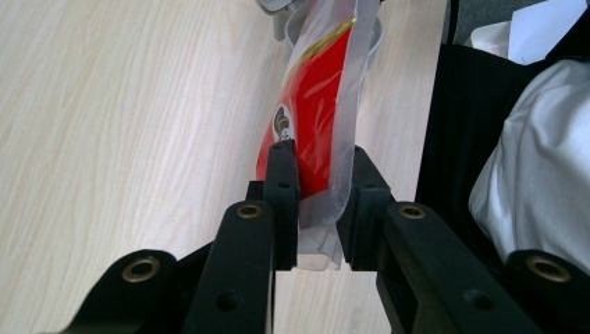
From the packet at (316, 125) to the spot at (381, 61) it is 30.3 centimeters.
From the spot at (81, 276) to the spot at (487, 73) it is 58.2 centimeters.
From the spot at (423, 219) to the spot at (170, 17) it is 41.6 centimeters.
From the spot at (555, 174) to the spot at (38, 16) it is 63.7 centimeters.
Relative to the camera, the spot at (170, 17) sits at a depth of 38.3 centimeters.
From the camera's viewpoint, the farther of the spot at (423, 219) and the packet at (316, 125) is the packet at (316, 125).
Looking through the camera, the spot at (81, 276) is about 32.5 centimeters away.
